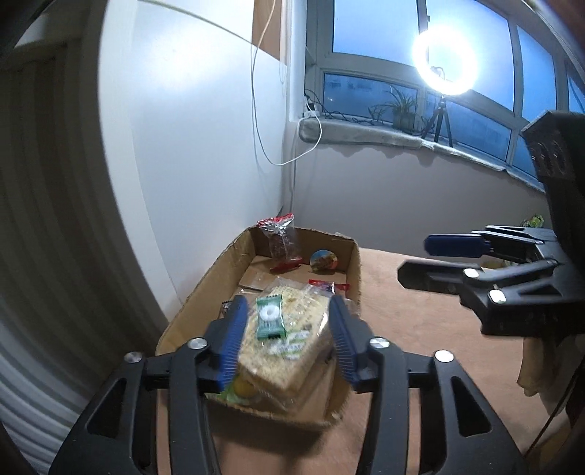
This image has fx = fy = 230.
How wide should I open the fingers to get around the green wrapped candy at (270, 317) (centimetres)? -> Around 2.3 centimetres
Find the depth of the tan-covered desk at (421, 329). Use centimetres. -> Around 25.4 centimetres
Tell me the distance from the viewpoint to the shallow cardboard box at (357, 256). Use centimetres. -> Around 29.5 centimetres
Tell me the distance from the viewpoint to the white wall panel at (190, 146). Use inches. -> Around 9.9 inches
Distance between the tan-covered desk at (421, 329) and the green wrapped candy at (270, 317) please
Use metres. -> Around 0.215 metres
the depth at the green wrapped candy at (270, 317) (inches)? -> Around 7.6 inches
